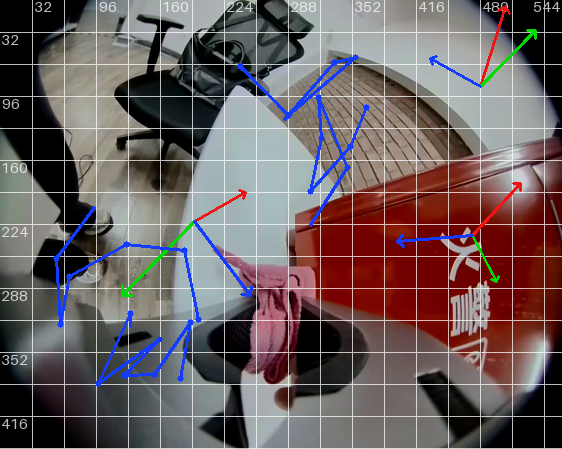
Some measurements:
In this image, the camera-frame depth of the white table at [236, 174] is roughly 0.135 m.
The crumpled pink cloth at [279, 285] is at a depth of 0.086 m.
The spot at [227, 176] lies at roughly 0.125 m from the camera.
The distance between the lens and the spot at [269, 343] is 0.075 m.
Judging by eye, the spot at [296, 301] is 0.084 m from the camera.
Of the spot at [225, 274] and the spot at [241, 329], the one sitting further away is the spot at [225, 274].
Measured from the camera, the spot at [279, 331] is 0.078 m away.
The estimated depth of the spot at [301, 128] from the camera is 0.943 m.
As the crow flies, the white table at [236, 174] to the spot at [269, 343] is 0.156 m.
